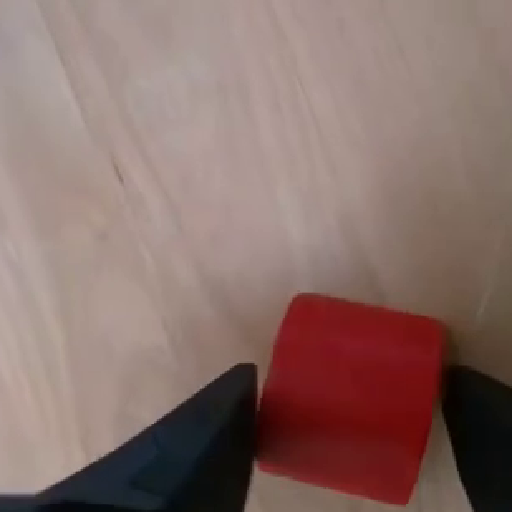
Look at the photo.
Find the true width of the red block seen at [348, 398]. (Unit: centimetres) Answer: Approximately 2.8 centimetres.
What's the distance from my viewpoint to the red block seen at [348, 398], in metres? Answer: About 0.091 metres.
